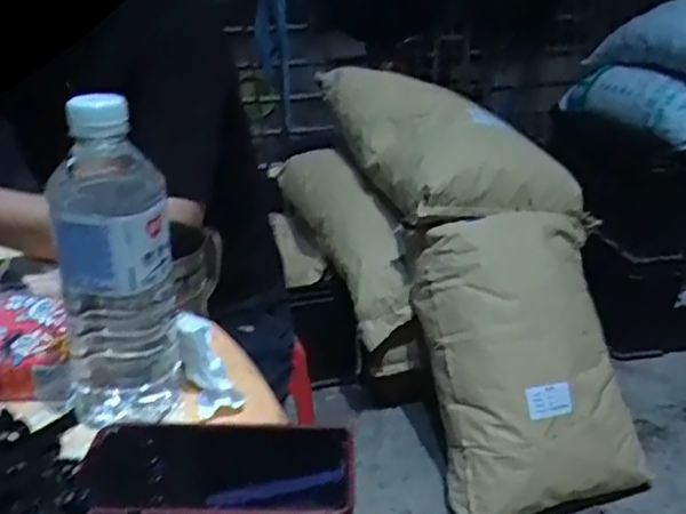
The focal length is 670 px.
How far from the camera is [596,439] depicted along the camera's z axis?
1.352 meters

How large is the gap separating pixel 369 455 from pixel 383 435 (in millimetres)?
66

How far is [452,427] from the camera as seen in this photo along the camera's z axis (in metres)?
1.443

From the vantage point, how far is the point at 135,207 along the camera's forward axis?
391mm

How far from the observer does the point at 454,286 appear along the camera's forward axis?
1.405 meters

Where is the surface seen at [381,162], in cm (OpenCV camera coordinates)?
(9.2, -22.7, 159.9)

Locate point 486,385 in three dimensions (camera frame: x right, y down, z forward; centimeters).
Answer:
(29.6, 26.6, 137.5)

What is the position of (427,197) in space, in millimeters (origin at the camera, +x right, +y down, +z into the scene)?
(180, -129, 1426)

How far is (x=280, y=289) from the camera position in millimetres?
1089

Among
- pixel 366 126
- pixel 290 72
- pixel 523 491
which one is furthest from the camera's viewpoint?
pixel 290 72

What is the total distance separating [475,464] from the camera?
4.446ft

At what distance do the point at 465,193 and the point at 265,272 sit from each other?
1.890 ft

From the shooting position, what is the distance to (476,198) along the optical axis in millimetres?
1432

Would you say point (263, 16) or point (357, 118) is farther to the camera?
point (263, 16)

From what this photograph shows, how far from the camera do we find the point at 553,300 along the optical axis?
1496 mm

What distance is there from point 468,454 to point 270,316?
1.939 feet

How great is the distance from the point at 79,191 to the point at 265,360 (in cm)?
65.1

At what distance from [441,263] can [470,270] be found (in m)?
0.085

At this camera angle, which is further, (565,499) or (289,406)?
(565,499)

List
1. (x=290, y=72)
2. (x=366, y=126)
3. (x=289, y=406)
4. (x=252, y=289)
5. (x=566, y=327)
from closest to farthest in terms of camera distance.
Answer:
(x=252, y=289) < (x=289, y=406) < (x=566, y=327) < (x=366, y=126) < (x=290, y=72)

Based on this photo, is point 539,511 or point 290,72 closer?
point 539,511

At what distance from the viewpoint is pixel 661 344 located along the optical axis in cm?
220.5

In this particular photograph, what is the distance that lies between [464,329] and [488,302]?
100 mm
